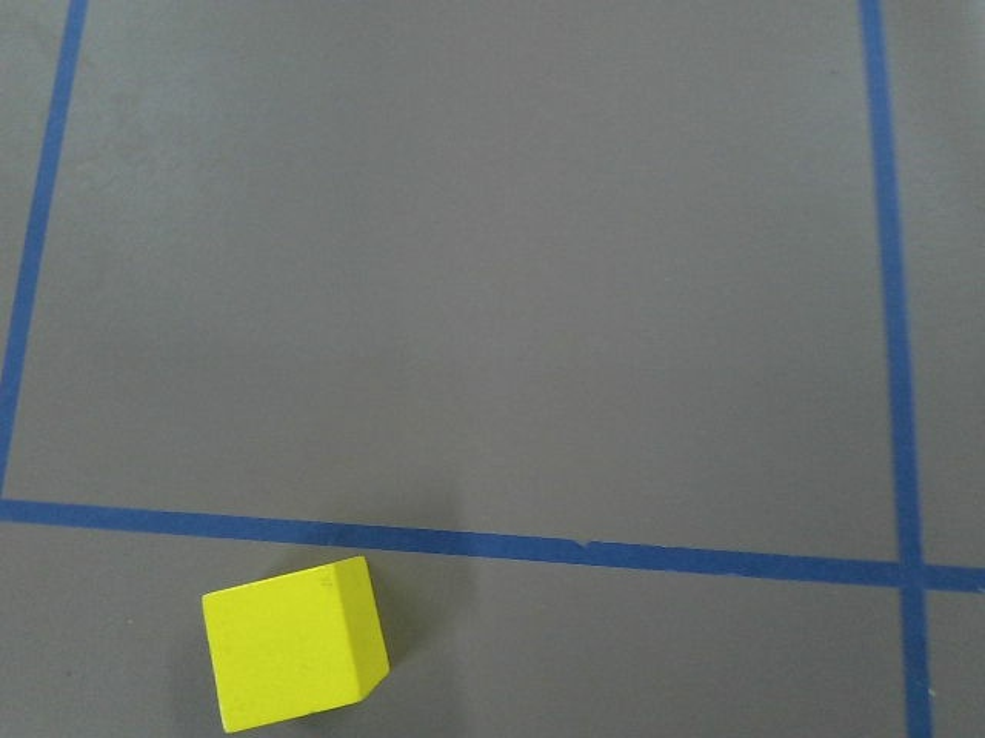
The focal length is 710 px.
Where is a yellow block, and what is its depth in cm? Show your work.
Position in the image: (296, 638)
Edges: (213, 664), (379, 624)
Size in the image = √((379 − 213)² + (664 − 624)²) = 171 px
Actual size ≈ 6.3 cm
Distance from the camera = focal length × actual size / size in the image = 710 × 6.3 / 171 = 26.2 cm
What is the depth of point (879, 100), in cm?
33.0
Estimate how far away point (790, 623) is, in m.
0.292
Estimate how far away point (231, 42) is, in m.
0.362
